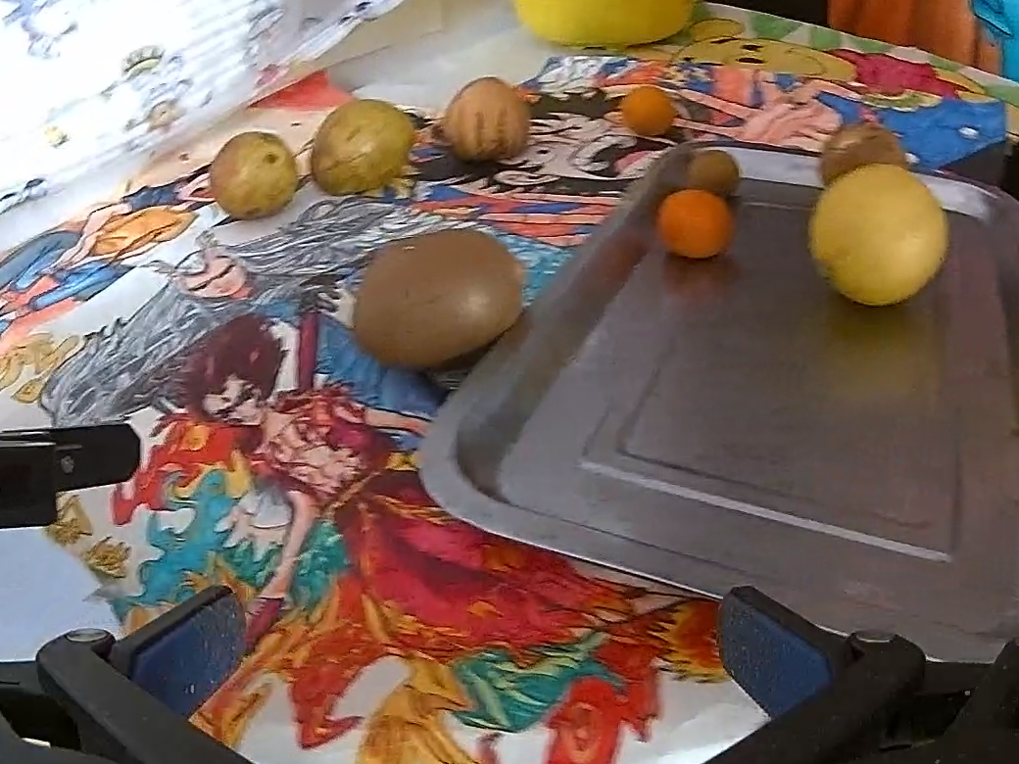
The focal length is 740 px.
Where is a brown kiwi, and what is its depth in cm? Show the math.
Location: (439, 296)
Endpoints: (349, 317), (523, 283)
Size in pixels = √((523 - 349)² + (317 - 283)²) = 177 px
Real size ≈ 6.3 cm
Depth = focal length × real size / size in pixels = 740 × 6.3 / 177 = 26.3 cm
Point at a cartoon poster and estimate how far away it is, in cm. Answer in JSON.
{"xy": [375, 526], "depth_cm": 22.5}
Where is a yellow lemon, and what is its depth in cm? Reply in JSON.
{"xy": [877, 235], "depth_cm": 24.0}
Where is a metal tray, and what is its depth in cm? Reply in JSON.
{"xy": [816, 428], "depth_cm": 22.7}
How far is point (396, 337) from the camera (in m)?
0.256
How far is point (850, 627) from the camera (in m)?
0.166
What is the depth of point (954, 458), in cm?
20.5
